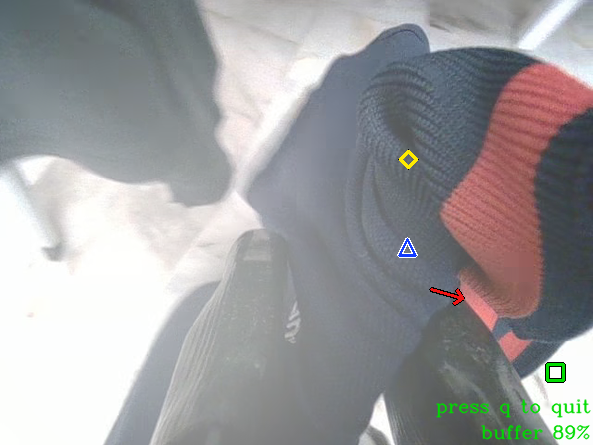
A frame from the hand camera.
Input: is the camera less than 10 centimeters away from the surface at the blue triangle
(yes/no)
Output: Yes
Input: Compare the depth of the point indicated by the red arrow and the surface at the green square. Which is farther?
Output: The surface at the green square
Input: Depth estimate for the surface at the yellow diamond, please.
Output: Roughly 5.6 centimeters
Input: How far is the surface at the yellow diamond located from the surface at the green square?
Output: Roughly 74.8 centimeters
